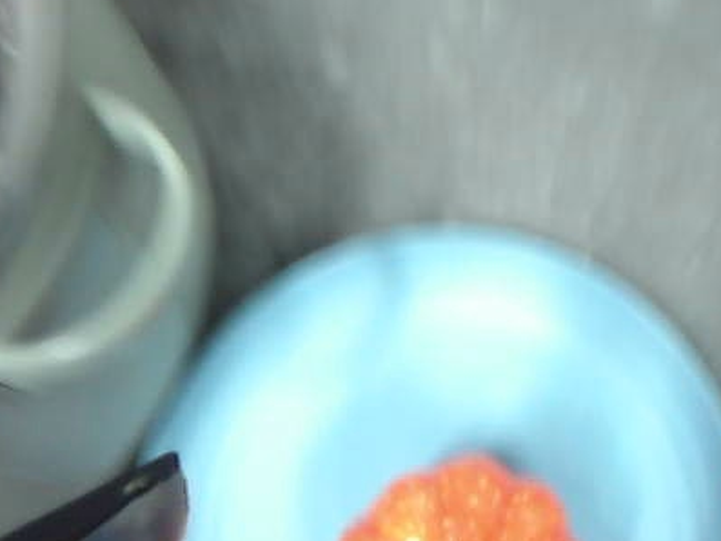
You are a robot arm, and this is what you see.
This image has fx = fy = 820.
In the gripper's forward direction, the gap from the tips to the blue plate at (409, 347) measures 0.167 m.
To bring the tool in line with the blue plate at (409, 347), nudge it left.
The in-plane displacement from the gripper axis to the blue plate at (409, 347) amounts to 0.020 m to the left and 0.049 m down.
